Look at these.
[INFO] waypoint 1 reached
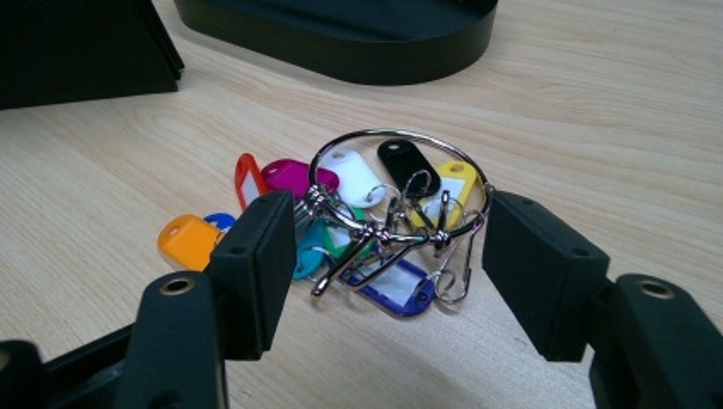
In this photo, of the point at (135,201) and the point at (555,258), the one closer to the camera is the point at (555,258).
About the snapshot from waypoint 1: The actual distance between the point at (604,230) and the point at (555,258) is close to 116 mm.
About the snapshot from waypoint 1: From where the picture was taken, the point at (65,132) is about 231 mm away.
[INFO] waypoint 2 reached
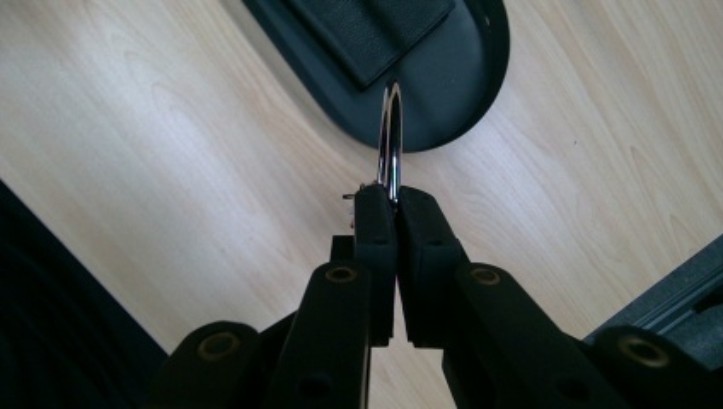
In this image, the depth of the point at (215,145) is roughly 294 mm.
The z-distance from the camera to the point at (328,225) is 310 mm.
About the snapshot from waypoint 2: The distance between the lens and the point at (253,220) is 305 mm.
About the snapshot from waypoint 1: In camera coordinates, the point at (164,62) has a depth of 238 mm.
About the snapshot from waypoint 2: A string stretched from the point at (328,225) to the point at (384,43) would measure 153 mm.
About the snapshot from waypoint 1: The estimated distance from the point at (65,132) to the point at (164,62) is 75 mm.
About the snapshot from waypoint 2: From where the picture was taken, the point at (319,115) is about 297 mm away.
